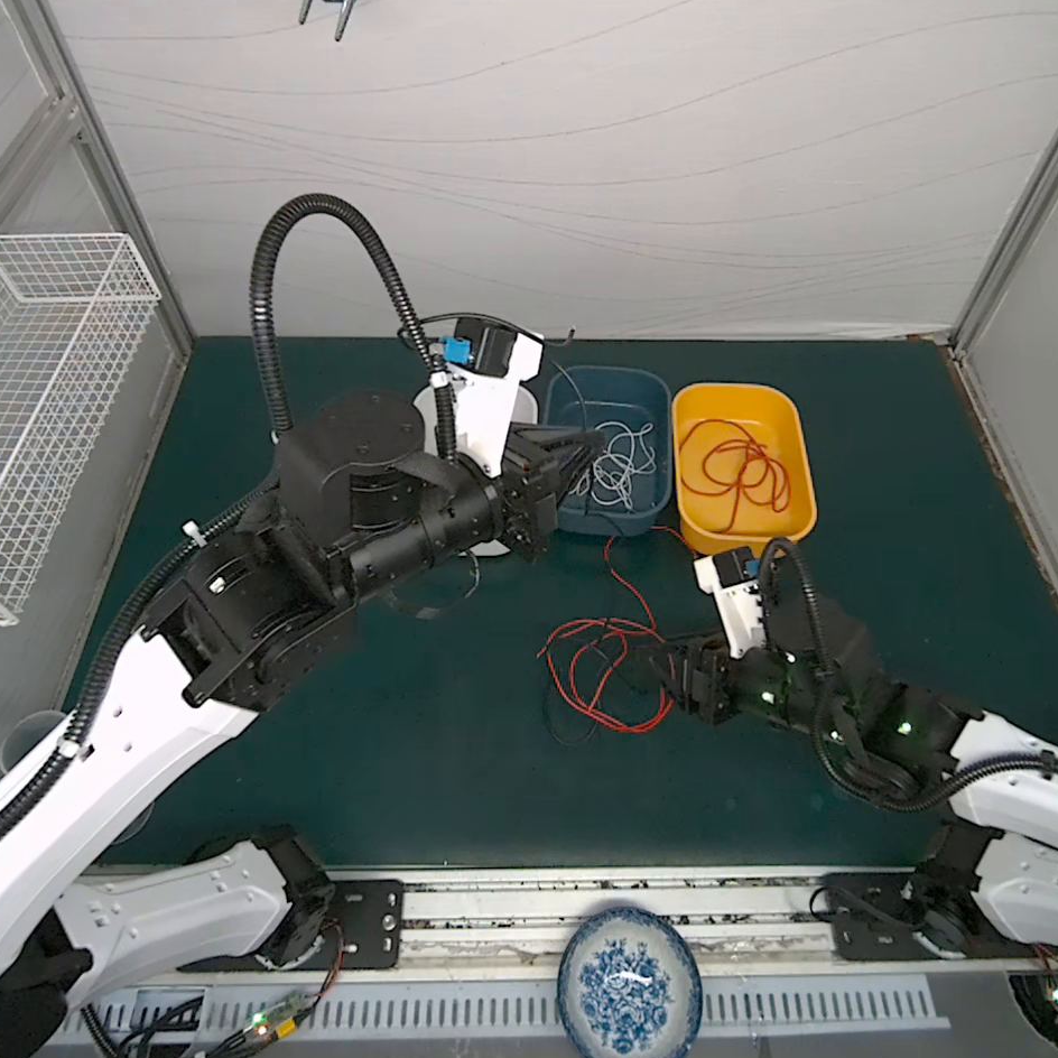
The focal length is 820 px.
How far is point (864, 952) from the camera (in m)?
0.734
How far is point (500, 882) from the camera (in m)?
0.780
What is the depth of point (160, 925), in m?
0.527
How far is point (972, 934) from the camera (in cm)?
65.7
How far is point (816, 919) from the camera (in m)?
0.738
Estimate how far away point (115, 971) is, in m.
0.494
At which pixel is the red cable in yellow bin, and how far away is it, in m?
(717, 455), 1.098 m
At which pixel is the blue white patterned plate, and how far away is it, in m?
(631, 996), 0.709 m
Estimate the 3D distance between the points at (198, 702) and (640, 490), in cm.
72.6
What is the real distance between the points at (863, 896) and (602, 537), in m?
0.448
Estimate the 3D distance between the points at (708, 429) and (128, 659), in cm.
83.7
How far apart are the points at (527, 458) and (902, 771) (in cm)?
36.9
